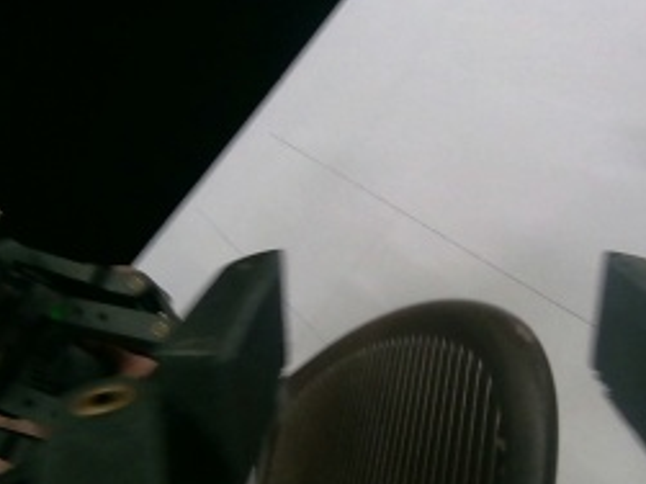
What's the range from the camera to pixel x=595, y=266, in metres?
0.243
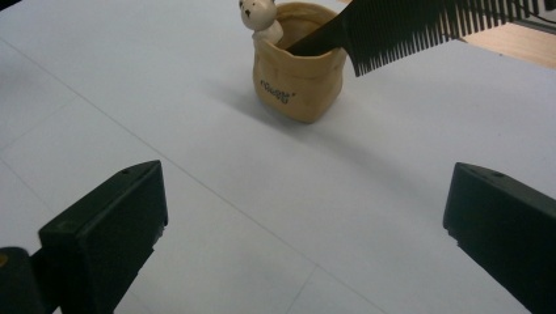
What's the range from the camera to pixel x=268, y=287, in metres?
0.198
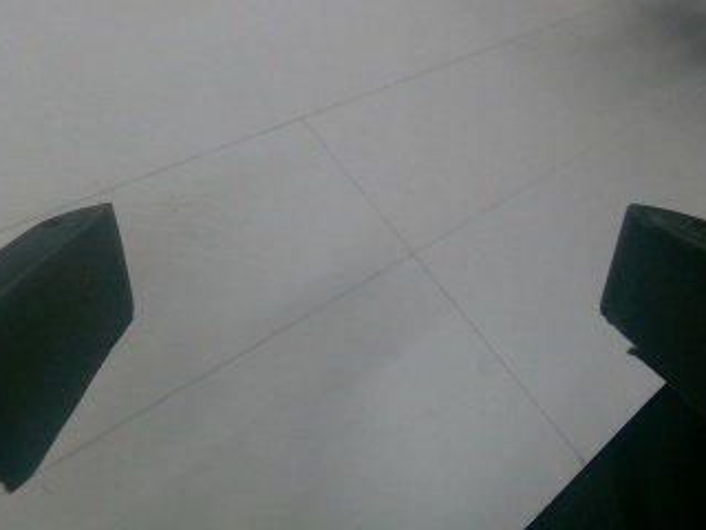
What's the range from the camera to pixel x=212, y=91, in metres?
0.242
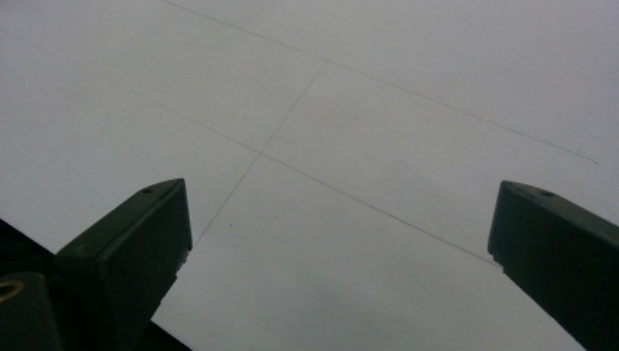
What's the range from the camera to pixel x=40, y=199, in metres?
0.192
